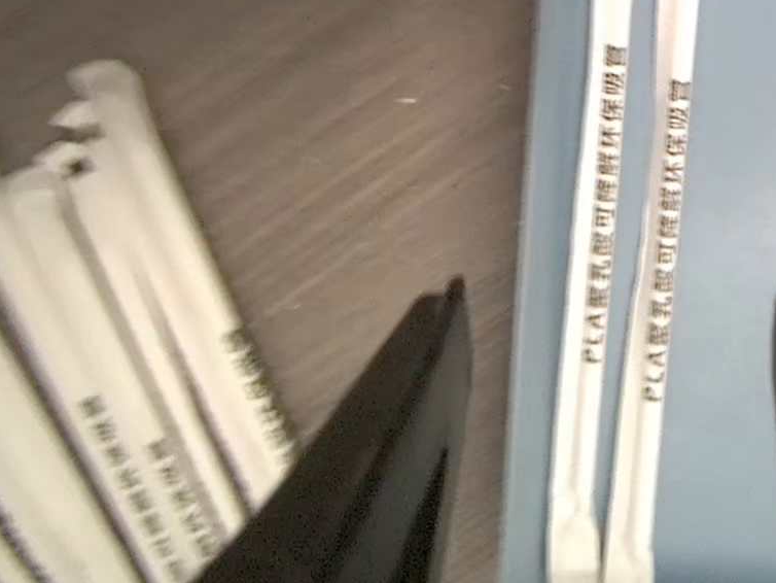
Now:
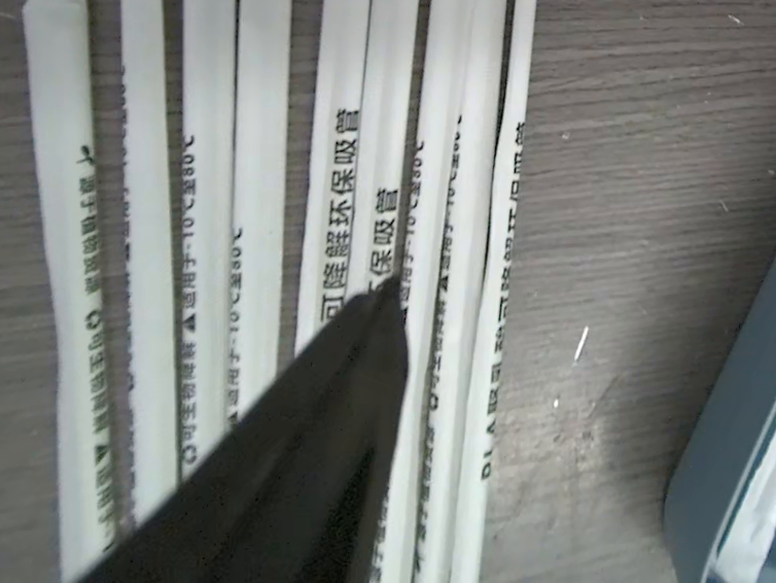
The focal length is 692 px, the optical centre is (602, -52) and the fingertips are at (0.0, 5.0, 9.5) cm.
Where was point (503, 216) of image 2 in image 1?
[253, 416]
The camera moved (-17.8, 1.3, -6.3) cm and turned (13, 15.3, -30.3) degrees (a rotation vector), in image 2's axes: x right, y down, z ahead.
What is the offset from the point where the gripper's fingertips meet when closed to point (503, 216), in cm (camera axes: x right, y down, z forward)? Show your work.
Same point in image 1: (253, 416)
Lens distortion: small
With the camera's turn undone = (253, 416) rotated by (-13, -15.3, 30.3) degrees = (-498, 421)
Parallax in x = -498 - 503 = -1001 px
Pixels from centre = -498 - 602 = -1100 px
Depth = (focal length * move right - pixels from centre * move ahead) / parallax = (692 * (-17.8) - (-1100) * (-6.3)) / (-1001) = (-12317.6 - 6930) / (-1001) = -19247.6 / (-1001) = 19.2 cm
Right of the camera ≈ -2.8 cm
Down from the camera ≈ 7.0 cm
Offset = (right, down, depth) - fingertips = (-2.8, 7.0, 19.2) - (0.0, 5.0, 9.5) = (-2.8, 2.0, 9.7) cm
Between the fingers? no
